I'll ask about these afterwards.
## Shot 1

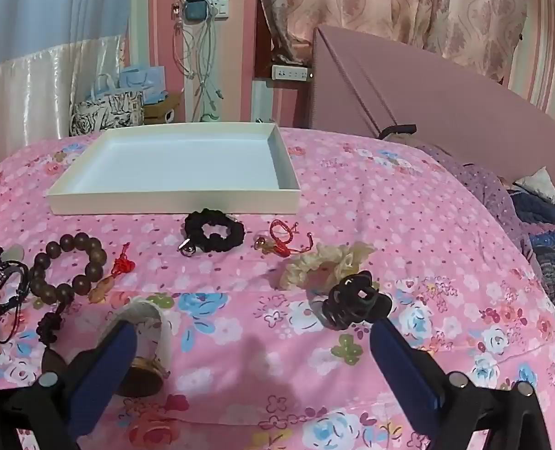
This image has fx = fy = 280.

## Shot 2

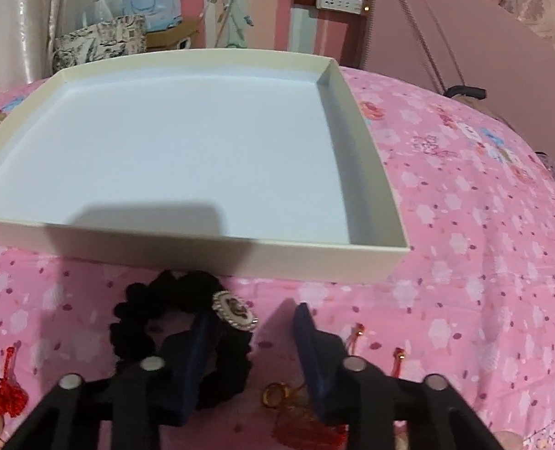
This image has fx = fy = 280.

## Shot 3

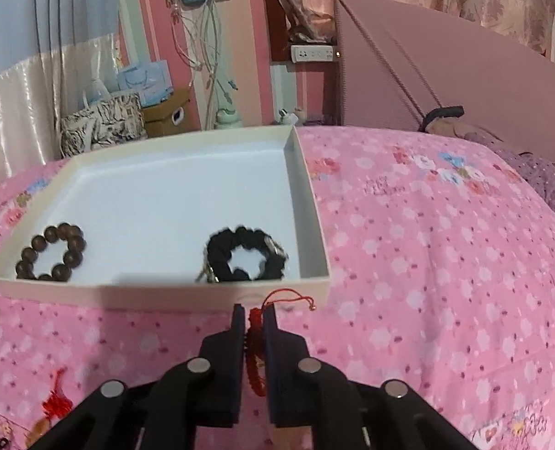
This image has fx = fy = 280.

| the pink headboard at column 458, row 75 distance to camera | 0.768 m |
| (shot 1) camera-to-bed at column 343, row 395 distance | 0.170 m |
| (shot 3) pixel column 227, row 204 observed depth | 0.277 m |
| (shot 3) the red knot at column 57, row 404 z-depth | 0.119 m |
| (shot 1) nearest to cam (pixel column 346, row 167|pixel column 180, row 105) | pixel column 346, row 167 |
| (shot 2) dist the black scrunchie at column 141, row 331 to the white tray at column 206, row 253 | 0.044 m |
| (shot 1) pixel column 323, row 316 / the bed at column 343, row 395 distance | 0.073 m |
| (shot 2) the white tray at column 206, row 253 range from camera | 0.118 m |
